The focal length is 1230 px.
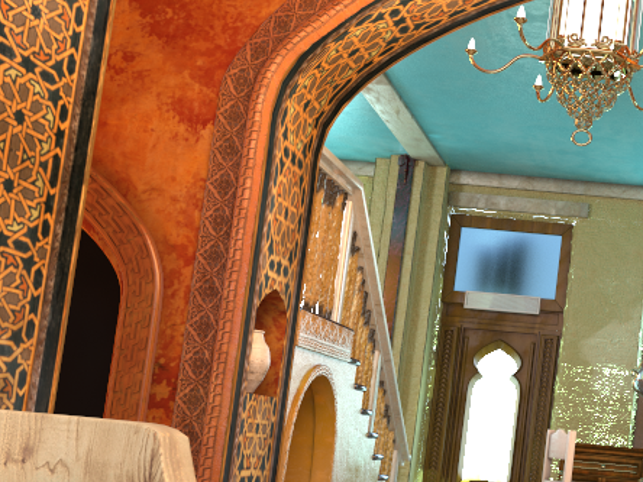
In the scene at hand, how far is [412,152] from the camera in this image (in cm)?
1446

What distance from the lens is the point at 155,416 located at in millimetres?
7427

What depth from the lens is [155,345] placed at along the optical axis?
7.50m

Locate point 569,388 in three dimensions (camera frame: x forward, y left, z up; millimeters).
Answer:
(14450, -2915, -1745)

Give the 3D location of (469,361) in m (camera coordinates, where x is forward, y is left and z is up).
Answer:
(15.07, -1.79, -1.45)

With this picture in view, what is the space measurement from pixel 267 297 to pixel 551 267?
7.44m

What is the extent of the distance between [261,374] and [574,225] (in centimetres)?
785

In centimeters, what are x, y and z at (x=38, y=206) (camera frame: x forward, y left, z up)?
(513, 102, 12)

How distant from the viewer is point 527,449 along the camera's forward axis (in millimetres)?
14642

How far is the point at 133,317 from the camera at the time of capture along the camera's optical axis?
7528 mm

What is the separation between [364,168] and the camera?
15483 millimetres

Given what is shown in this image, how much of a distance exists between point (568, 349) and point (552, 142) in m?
2.76

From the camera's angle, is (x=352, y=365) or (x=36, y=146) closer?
(x=36, y=146)

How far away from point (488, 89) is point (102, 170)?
4.80 m

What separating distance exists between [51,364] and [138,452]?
3832 mm

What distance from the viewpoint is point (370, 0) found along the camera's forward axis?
7541 millimetres

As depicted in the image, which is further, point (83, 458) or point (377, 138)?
point (377, 138)

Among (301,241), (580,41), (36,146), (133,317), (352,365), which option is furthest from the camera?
(352,365)

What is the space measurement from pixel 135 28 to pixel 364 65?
4.68ft

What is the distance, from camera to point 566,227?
1491 centimetres

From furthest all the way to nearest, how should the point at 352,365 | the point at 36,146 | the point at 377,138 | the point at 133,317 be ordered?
the point at 377,138 → the point at 352,365 → the point at 133,317 → the point at 36,146

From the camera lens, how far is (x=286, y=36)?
7.61 meters
